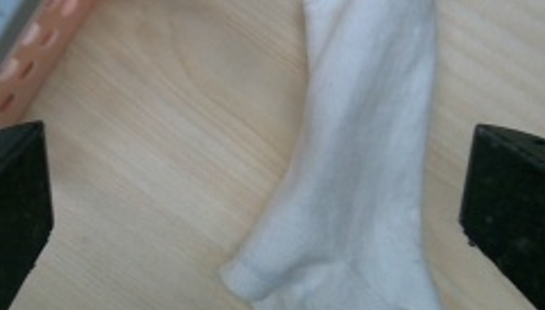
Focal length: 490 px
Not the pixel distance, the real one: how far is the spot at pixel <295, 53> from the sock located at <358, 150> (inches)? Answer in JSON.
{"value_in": 1.8}
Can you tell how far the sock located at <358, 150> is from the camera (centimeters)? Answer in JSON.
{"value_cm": 19.3}
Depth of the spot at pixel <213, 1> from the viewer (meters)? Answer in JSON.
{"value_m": 0.195}
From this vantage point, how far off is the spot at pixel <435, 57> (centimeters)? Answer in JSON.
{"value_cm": 19.3}
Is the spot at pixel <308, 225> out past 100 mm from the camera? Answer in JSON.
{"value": true}
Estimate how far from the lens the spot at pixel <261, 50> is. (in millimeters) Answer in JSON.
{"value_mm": 198}
